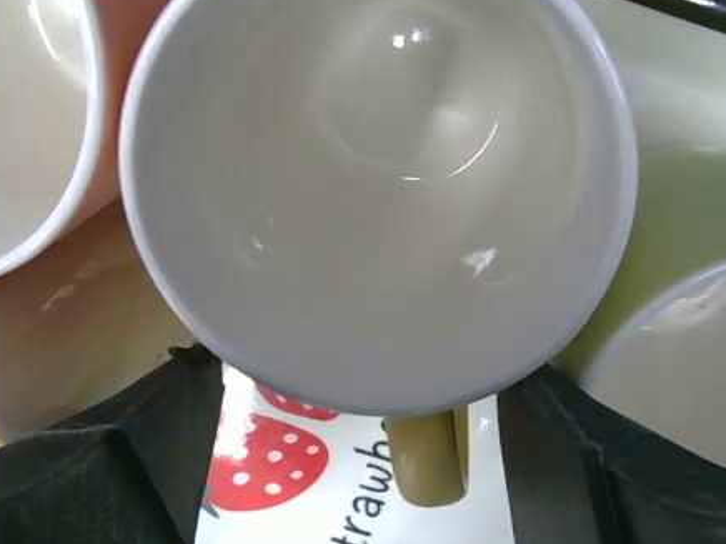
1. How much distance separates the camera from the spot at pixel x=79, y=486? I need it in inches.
~3.3in
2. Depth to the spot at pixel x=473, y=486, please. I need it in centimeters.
~25.8cm
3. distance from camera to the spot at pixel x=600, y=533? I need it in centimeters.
~7.5cm
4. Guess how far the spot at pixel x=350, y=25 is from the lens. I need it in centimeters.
~15.1cm
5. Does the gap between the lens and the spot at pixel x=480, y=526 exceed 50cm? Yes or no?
No
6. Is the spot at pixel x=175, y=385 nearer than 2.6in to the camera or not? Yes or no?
No
